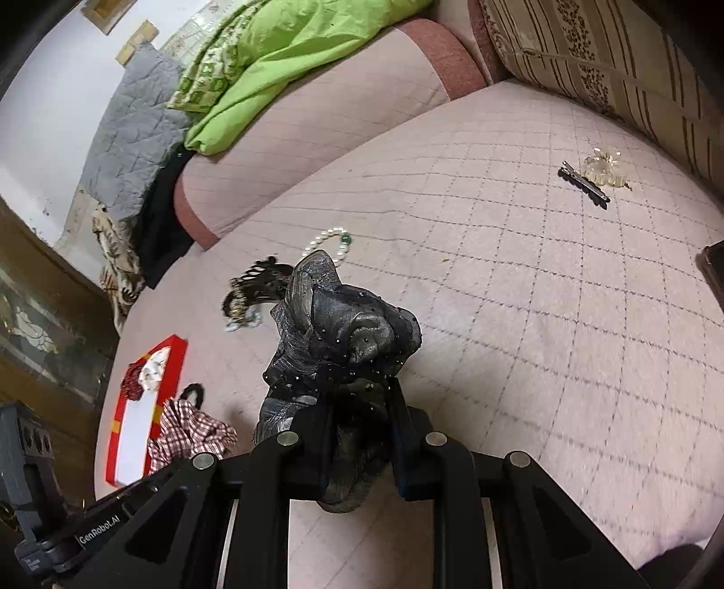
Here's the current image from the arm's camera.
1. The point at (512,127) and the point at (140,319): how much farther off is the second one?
About 41 centimetres.
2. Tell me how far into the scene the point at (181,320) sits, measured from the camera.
About 47 centimetres.
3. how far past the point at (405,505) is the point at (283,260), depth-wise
About 22 centimetres.
